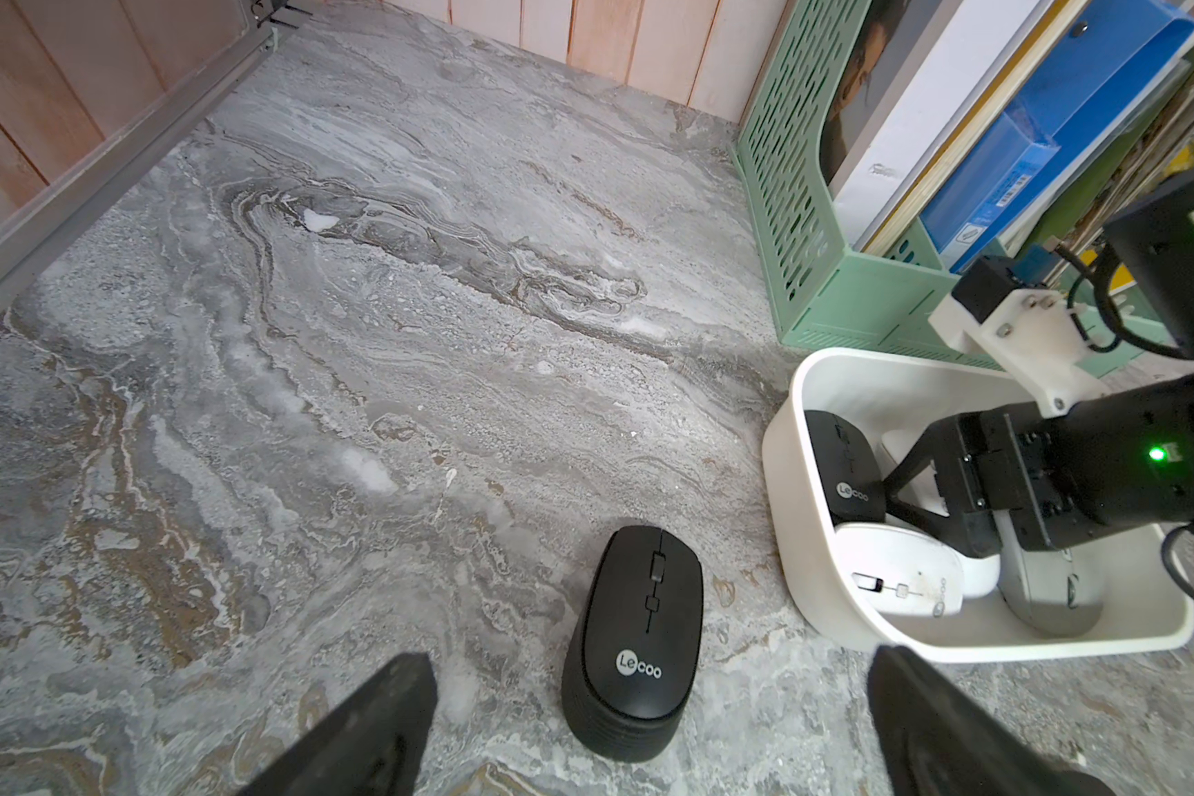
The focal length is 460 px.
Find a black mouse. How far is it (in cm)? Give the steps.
Position in the image: (632, 656)
Endpoints: (577, 624), (697, 664)
Apparent size = √((697 − 577)² + (664 − 624)²) = 126 px
Real size ≈ 5.6 cm
Depth = focal length × real size ÷ apparent size = 460 × 5.6 ÷ 126 = 20.4 cm
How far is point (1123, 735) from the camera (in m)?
0.276
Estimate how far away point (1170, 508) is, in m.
0.177
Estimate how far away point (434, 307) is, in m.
0.297
